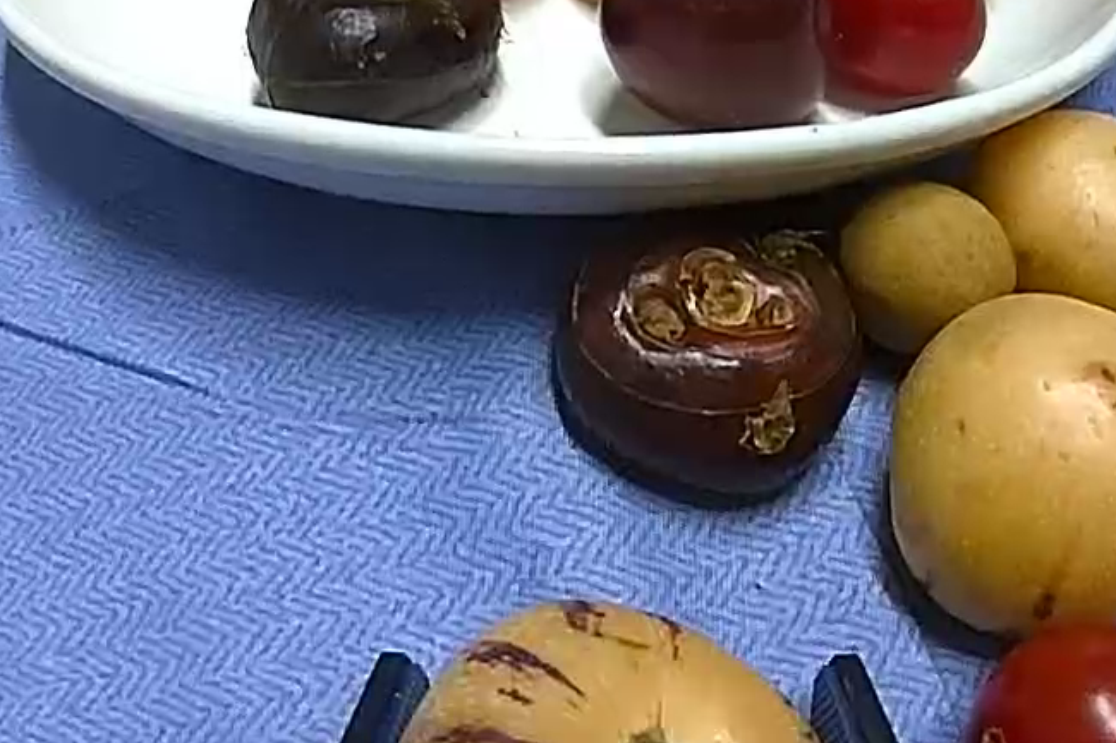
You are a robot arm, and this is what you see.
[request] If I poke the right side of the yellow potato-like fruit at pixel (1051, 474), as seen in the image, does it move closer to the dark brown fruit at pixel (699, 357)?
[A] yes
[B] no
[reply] A
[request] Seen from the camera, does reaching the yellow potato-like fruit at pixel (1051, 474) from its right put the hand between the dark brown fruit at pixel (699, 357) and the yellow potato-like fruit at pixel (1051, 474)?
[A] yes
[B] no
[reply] B
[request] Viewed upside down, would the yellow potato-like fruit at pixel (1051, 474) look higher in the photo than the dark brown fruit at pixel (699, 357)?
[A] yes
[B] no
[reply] A
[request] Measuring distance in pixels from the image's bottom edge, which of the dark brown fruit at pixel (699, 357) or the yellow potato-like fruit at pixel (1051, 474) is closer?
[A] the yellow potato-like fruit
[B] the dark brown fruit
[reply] A
